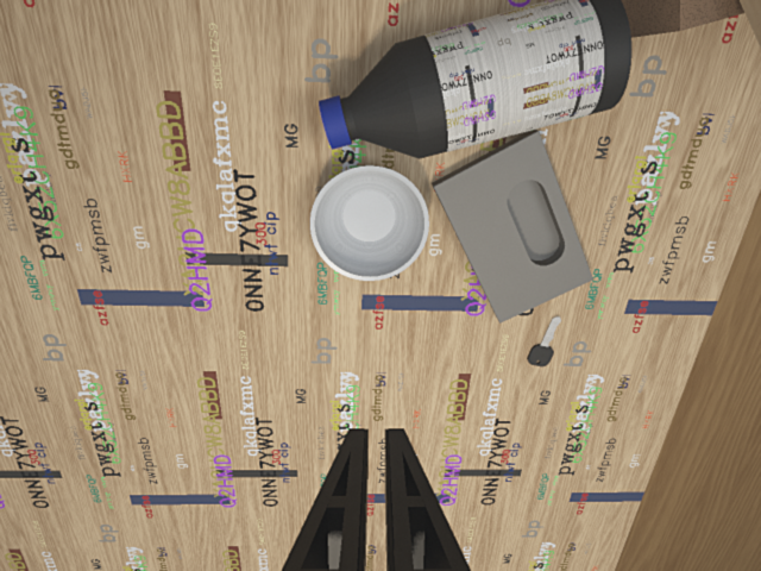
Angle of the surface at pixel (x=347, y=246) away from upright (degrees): 48
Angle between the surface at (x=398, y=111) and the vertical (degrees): 58
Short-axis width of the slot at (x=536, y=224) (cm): 2.9
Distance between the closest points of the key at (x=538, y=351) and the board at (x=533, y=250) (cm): 2.4
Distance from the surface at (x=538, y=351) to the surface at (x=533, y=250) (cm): 9.5
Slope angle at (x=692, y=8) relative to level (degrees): 0
